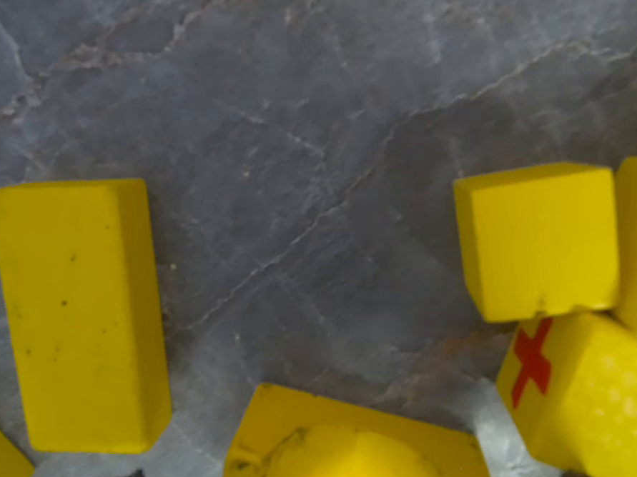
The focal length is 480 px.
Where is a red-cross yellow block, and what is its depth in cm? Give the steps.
Position in the image: (611, 402)
Edge pixels: (574, 468), (634, 334)
Size in pixels = sqrt((634 - 574)^2 + (468 - 334)^2) = 147 px
Physical size ≈ 2.7 cm
Distance = focal length * physical size / size in pixels = 480 * 2.7 / 147 = 8.8 cm
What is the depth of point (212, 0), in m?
0.11
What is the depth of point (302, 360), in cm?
12.4
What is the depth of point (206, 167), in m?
0.12
